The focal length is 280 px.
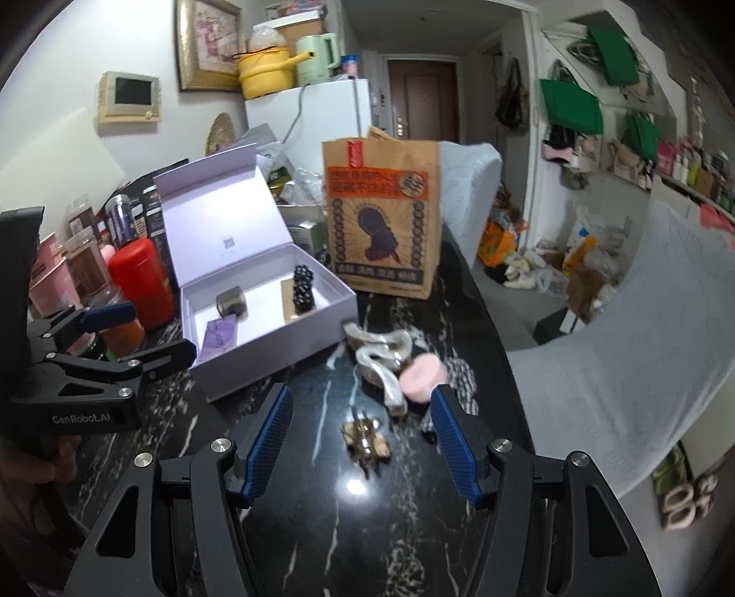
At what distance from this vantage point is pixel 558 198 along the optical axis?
1542 mm

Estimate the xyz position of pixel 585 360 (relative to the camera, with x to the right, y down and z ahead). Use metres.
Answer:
(0.579, 0.121, 0.560)

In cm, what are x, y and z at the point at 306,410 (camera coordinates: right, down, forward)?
(-5.9, 10.4, 28.7)

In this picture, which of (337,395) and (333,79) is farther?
(333,79)

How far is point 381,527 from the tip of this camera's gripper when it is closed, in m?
0.15

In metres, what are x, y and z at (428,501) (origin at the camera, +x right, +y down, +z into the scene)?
(0.057, 0.160, 0.199)

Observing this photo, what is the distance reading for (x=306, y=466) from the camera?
0.23m

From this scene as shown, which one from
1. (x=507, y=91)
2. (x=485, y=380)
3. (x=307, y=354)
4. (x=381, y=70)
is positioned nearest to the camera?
(x=485, y=380)

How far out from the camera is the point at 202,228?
1.475ft

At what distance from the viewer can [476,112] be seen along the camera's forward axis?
2.53 m

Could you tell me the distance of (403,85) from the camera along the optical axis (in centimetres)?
279.6

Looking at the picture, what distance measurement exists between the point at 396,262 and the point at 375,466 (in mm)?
274

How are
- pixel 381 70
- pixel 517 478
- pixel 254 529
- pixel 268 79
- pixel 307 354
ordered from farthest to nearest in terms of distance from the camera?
pixel 381 70 → pixel 268 79 → pixel 307 354 → pixel 254 529 → pixel 517 478

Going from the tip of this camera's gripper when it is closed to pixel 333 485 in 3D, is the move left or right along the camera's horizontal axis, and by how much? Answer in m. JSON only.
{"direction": "left", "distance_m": 0.027}

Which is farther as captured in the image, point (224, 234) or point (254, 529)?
point (224, 234)

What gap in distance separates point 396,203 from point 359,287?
0.15 m

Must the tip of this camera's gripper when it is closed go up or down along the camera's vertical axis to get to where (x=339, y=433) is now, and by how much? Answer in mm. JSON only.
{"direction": "down", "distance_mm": 82}

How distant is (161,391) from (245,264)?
25.8cm

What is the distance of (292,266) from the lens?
0.52m

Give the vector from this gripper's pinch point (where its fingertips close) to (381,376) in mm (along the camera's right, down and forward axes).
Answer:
(18, 25, 144)

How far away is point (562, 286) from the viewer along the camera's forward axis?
61.02 inches

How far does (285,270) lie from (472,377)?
383 millimetres

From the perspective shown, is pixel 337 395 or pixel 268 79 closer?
pixel 337 395

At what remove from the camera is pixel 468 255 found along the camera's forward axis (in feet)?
2.25

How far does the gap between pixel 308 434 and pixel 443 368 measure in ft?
0.49

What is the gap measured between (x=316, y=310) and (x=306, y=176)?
0.41m

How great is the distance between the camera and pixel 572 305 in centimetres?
142.2
